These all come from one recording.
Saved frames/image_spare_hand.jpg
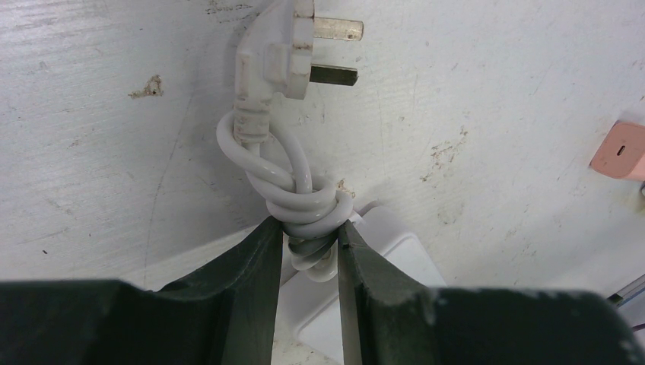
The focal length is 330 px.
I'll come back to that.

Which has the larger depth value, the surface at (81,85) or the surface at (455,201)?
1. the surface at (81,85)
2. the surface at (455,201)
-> 2
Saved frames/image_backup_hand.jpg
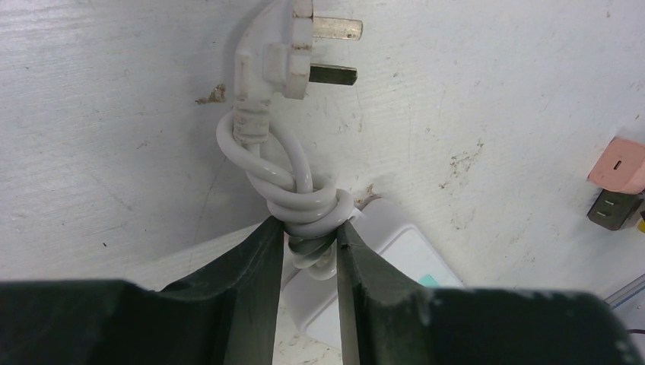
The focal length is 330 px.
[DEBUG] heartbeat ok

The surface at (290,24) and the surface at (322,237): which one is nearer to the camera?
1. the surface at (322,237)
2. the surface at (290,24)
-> 2
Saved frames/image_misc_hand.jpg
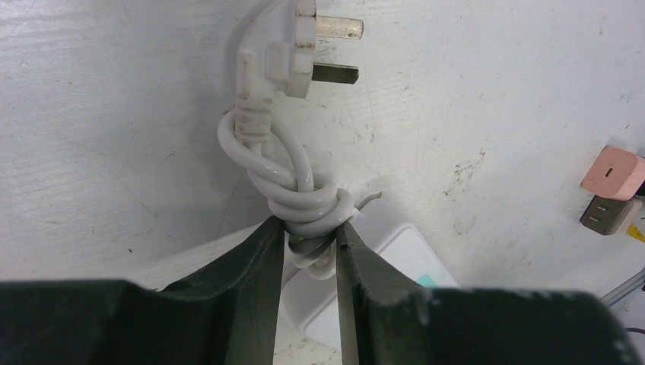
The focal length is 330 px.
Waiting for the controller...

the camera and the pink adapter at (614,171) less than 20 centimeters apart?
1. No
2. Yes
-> 1
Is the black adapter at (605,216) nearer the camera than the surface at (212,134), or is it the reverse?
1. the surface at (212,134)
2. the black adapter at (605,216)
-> 1
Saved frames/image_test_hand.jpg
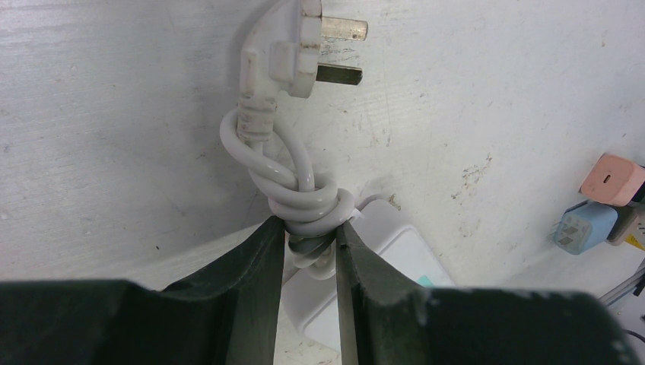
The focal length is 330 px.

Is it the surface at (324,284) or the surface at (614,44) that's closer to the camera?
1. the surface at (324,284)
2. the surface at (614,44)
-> 1
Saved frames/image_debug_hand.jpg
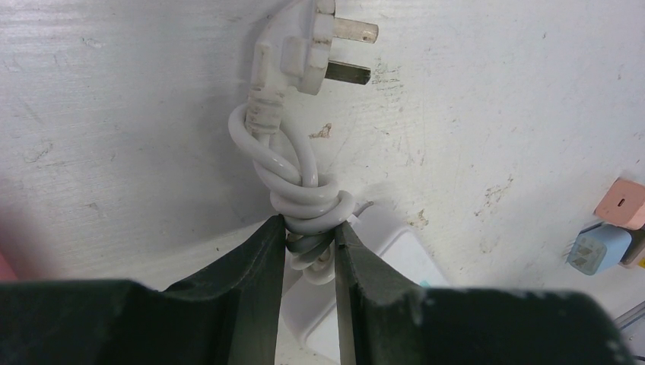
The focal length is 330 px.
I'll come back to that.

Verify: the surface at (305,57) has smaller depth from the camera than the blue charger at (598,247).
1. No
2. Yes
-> 2
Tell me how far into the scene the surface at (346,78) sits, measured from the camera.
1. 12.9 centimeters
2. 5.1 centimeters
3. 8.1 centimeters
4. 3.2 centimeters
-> 1
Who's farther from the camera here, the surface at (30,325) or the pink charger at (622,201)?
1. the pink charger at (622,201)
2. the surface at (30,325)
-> 1
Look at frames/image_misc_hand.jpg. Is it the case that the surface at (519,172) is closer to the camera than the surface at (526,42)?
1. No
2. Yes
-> 1
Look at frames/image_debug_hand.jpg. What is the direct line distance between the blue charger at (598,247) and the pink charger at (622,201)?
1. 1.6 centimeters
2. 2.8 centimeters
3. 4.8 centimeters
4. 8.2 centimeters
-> 3
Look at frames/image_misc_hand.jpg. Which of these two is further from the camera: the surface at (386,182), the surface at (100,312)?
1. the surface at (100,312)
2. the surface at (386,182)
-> 2
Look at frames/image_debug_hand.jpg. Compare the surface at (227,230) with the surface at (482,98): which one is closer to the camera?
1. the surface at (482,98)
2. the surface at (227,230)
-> 2
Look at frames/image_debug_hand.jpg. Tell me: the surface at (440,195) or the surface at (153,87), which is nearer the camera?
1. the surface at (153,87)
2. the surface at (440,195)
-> 1
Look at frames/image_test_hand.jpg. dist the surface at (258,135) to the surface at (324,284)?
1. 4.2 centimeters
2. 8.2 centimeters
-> 2
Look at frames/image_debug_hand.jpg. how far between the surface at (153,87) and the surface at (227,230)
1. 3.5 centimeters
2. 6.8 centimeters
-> 2
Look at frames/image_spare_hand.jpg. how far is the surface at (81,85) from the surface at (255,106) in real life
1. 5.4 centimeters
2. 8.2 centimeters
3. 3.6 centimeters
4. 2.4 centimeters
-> 1
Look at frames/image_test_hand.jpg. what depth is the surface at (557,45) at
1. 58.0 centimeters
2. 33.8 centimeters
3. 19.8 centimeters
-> 3
